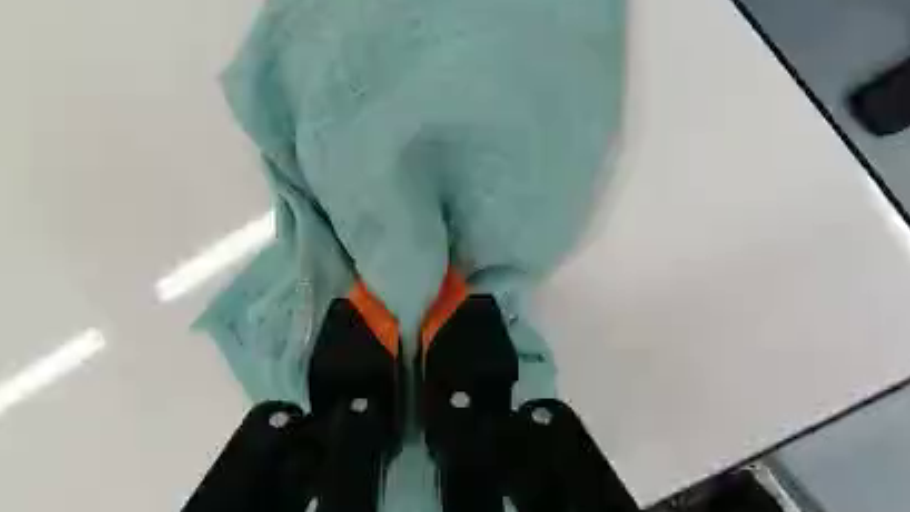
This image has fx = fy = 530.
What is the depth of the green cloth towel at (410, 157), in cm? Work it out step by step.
True span ≈ 12.4 cm
Edge pixels: (257, 142), (600, 177)
Span in pixels = √((600 - 257)² + (177 - 142)²) = 345 px
Distance = focal length · true span / span in pixels = 530 · 12.4 / 345 = 19.0 cm
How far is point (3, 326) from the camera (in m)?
0.276
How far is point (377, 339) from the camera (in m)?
0.138
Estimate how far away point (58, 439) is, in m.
0.266
